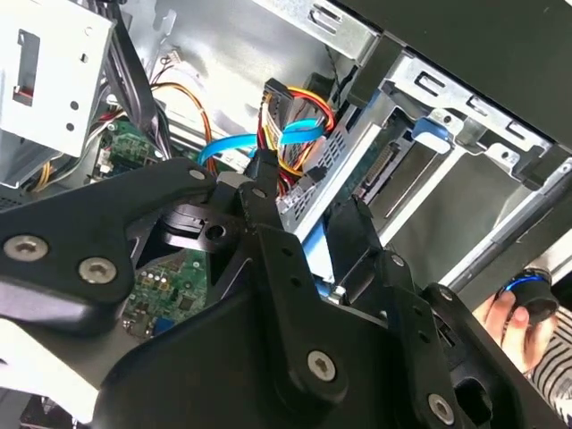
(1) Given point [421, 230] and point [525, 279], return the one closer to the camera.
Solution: Pretty sure it's point [421, 230].
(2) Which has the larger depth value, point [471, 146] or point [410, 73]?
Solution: Point [471, 146], I'd say.
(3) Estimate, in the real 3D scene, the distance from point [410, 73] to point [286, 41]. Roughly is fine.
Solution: 0.17 meters or so.
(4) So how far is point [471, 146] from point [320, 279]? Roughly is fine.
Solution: They're about 0.11 meters apart.
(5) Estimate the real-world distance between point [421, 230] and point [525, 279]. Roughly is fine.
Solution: I'd say 0.23 meters.
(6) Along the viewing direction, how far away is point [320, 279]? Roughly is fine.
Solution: 0.21 meters.
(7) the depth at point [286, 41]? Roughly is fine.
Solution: About 0.28 meters.
